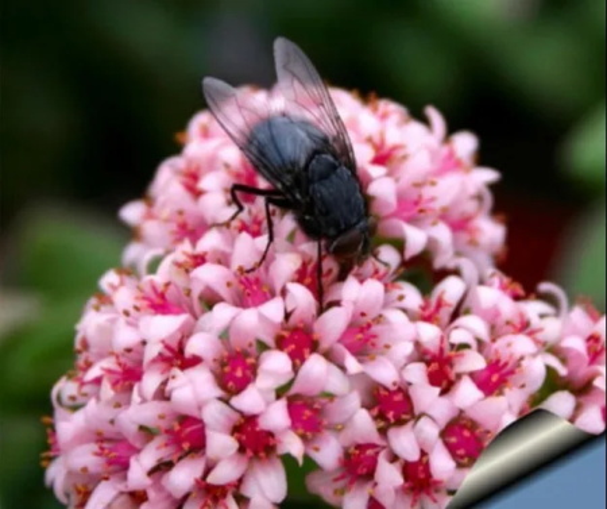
viewer distance to the fly at [300, 157]: 10.4 cm
the pink flower cluster at [389, 173] z-depth: 11.0 cm
camera range to point [385, 123]: 11.4 cm
point [166, 282] z distance from camera: 10.2 cm
depth reading for point [300, 87]: 11.1 cm
